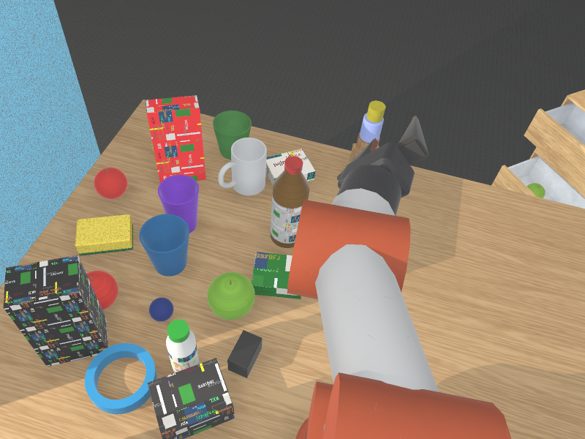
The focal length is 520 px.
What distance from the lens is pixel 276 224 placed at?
93.2 cm

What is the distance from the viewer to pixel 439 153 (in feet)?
7.860

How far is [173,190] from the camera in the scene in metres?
0.956

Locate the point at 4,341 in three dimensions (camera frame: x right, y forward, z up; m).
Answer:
(-0.458, 0.824, -0.194)

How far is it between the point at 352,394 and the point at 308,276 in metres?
0.171

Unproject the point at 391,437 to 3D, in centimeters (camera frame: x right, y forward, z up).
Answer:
(5.8, 30.5, -12.8)

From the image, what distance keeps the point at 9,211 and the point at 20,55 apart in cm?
33.4

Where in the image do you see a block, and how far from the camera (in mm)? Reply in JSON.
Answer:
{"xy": [244, 353], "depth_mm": 796}

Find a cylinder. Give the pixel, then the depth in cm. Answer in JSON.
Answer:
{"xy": [376, 111], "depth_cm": 98.1}

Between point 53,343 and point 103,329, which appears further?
point 103,329

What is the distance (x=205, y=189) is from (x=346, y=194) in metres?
0.551

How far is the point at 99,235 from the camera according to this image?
3.033 feet

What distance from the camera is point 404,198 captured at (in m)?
1.076

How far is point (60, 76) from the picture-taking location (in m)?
1.177

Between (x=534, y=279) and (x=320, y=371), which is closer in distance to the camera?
(x=320, y=371)

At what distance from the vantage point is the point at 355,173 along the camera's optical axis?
598 millimetres

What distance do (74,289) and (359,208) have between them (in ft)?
1.313

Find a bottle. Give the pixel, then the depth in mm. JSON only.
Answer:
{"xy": [181, 346], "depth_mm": 732}

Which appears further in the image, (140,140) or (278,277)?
(140,140)

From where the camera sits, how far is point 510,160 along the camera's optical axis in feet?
7.869
